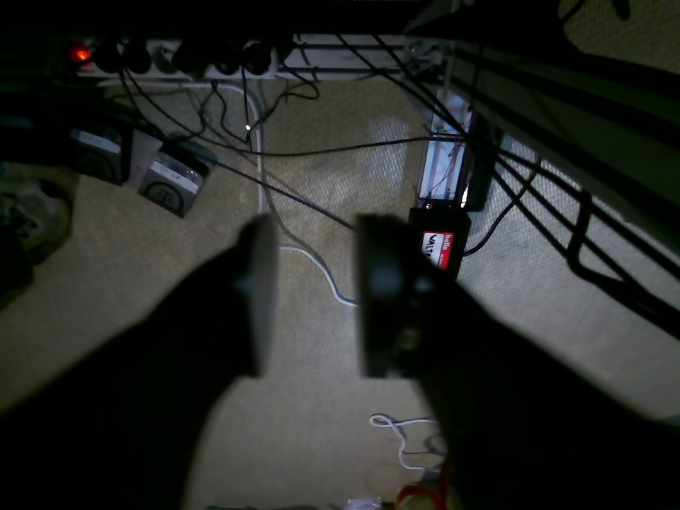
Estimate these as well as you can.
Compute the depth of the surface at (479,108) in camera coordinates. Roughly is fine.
Roughly 386 mm from the viewpoint.
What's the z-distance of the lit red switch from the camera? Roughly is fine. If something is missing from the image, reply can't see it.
About 478 mm from the camera.
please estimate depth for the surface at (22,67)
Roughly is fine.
Maybe 505 mm.
